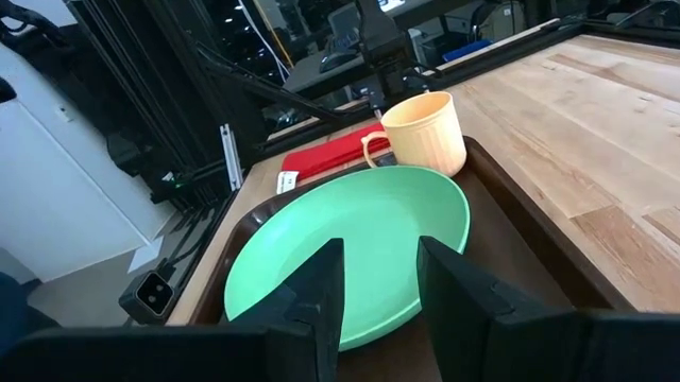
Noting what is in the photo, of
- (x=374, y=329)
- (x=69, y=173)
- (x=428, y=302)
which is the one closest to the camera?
(x=428, y=302)

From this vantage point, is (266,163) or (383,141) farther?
(266,163)

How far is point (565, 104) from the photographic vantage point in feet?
1.533

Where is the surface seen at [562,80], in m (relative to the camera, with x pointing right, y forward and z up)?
(0.338, 0.531, 0.175)

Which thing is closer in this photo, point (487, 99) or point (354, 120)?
point (487, 99)

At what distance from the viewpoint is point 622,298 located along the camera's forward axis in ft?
0.670

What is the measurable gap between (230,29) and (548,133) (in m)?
3.584

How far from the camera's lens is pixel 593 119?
41.3cm

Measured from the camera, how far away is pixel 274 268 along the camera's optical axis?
39.6 cm

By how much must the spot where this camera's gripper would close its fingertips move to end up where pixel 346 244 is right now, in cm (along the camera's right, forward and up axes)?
(-0.9, 28.2, -4.1)

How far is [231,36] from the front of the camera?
338.4 centimetres

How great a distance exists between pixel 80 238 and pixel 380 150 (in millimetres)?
3281

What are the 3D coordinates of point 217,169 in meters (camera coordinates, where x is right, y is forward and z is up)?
(-0.311, 0.830, 0.056)

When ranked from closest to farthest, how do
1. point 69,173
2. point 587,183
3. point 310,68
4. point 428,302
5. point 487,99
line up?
point 428,302 → point 587,183 → point 487,99 → point 310,68 → point 69,173

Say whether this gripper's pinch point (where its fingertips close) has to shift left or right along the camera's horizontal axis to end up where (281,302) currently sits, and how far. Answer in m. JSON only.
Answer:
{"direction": "left", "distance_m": 0.023}

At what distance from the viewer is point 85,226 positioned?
2.816m

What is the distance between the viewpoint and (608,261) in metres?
0.255

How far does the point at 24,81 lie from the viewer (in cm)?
233.2

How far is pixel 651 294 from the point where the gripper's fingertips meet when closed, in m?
0.229

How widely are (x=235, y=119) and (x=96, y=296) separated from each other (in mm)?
2478

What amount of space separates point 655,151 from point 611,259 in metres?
0.152

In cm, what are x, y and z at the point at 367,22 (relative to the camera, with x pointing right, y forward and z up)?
(4.0, 63.7, 31.6)

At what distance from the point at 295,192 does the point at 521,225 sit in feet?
1.065

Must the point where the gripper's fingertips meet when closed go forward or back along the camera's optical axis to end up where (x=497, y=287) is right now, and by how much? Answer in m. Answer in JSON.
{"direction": "back", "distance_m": 0.040}

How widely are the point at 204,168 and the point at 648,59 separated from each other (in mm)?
876

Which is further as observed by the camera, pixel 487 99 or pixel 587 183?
pixel 487 99

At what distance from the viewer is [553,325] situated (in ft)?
0.147
